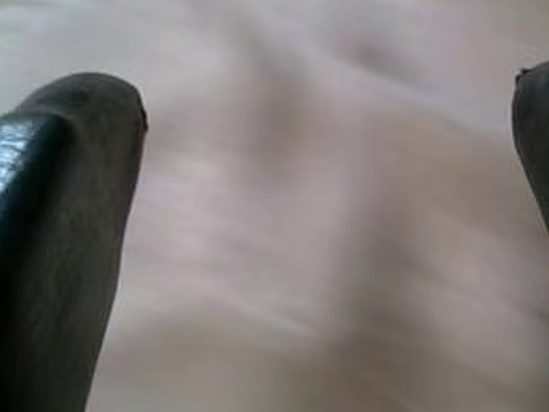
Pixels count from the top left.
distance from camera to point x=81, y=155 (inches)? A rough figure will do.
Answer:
3in
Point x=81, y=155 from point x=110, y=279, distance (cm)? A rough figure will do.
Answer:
2cm
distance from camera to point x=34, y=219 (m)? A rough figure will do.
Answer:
0.06m
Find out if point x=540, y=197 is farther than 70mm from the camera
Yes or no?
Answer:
yes
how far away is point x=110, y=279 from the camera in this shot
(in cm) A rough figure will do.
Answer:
8cm
